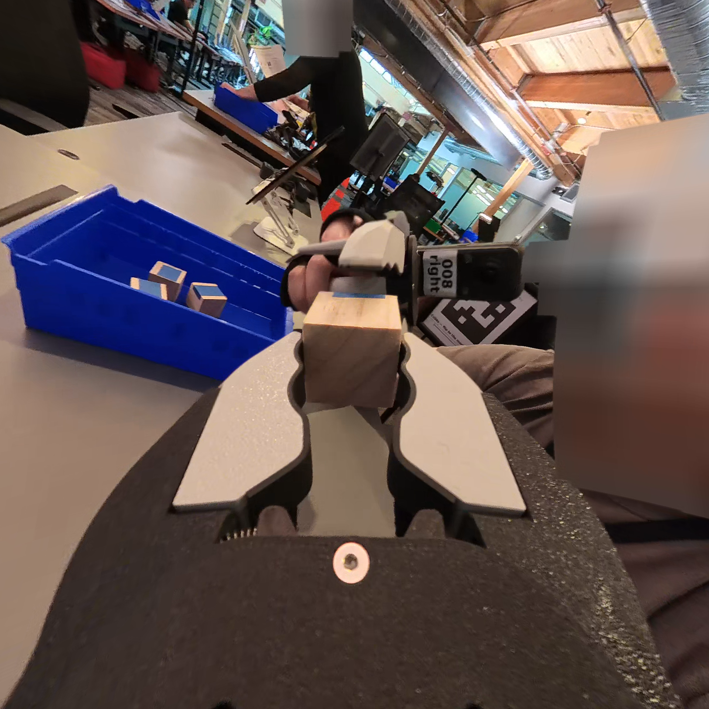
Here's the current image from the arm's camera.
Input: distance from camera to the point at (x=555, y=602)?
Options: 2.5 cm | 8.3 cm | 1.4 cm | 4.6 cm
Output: 4.6 cm
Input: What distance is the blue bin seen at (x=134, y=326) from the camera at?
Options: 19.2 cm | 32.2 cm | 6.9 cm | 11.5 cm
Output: 32.2 cm
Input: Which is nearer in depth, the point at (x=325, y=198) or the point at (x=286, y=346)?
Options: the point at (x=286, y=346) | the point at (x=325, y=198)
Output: the point at (x=286, y=346)
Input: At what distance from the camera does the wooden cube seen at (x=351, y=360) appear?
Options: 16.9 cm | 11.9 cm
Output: 11.9 cm
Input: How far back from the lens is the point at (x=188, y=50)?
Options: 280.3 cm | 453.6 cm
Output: 453.6 cm
